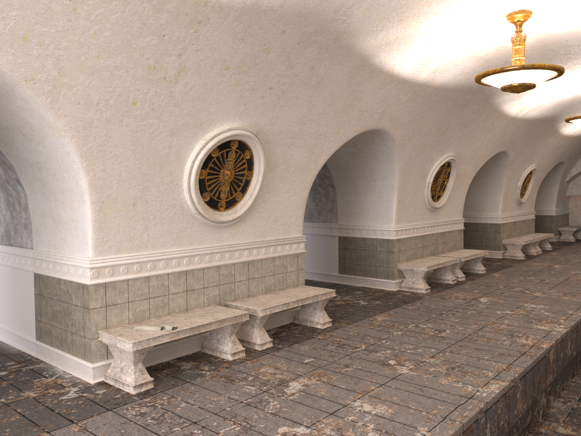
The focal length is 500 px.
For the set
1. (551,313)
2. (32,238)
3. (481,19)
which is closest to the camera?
(32,238)

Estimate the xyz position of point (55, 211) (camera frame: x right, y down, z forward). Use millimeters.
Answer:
(-2459, -68, 5274)

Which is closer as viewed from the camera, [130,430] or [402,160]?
[130,430]

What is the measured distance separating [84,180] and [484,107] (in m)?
7.71

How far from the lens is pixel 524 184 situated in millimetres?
15075

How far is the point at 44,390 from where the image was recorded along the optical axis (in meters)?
4.76

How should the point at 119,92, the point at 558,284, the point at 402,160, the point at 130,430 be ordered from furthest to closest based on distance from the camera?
the point at 558,284
the point at 402,160
the point at 119,92
the point at 130,430

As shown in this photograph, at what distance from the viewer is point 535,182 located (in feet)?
52.2

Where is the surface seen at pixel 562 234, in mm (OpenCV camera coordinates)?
(10170, 626, 18808)

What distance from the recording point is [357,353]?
5.76 m

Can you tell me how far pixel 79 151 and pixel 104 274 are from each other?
1.24 metres

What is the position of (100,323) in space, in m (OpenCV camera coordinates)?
(-1.89, 1.05, 4.99)

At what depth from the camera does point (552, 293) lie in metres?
9.07

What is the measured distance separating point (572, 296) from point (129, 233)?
766 cm

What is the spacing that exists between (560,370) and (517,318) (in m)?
1.00

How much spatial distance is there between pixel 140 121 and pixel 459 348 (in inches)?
172

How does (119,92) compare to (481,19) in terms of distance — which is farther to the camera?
(481,19)

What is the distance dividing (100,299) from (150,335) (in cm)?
66

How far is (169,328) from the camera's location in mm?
4978

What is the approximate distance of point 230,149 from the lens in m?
5.88

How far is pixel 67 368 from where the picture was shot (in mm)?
5279

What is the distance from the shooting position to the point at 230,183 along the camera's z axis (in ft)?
19.9

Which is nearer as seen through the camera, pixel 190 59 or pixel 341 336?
pixel 190 59
